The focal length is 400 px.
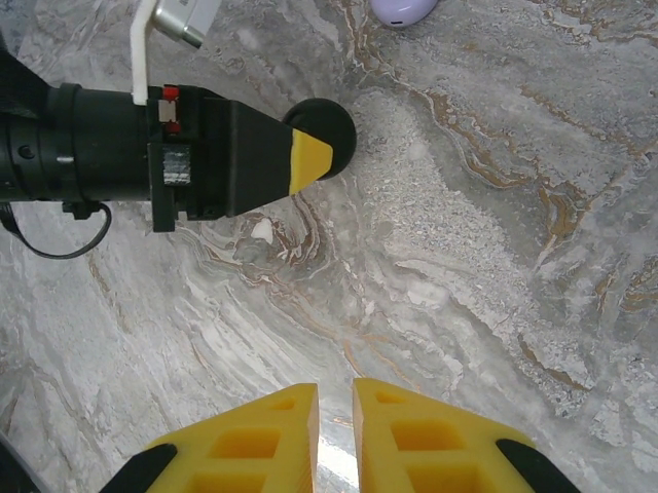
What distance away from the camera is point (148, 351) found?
34.2 cm

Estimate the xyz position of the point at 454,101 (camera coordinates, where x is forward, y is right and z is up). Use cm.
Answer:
(25.5, 7.9, 9.3)

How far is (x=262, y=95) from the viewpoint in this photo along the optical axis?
1.095 feet

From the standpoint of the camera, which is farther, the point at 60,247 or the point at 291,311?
the point at 60,247

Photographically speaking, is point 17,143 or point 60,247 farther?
point 60,247

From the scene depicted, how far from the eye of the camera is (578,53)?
22.6 cm

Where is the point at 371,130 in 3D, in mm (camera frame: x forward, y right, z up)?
(280, 29, 81)

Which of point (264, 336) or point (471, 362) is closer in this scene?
point (471, 362)

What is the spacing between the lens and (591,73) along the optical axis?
22.1 cm

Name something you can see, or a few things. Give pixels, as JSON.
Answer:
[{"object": "lavender round case", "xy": [404, 8]}]

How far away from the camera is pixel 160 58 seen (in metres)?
0.408

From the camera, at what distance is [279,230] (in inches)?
11.84

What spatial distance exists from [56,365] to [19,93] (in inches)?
13.28

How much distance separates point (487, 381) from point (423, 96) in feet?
0.598

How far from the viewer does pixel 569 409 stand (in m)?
0.199

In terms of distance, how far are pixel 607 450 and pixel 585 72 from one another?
19.8 centimetres

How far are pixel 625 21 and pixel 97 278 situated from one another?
0.456 metres

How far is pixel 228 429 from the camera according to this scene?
7.1cm
